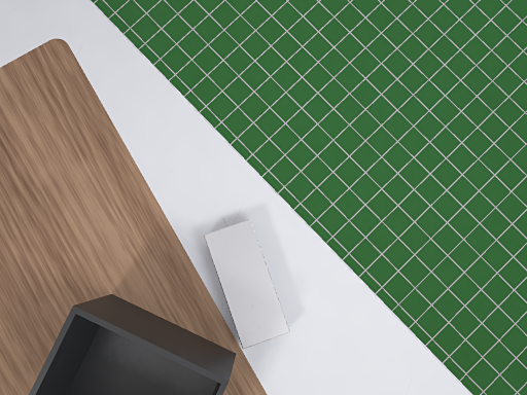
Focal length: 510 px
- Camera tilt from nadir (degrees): 6
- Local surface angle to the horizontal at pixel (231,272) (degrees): 0
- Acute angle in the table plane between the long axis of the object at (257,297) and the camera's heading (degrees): 20
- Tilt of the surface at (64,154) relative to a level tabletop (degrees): 0
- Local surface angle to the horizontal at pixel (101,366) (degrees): 0
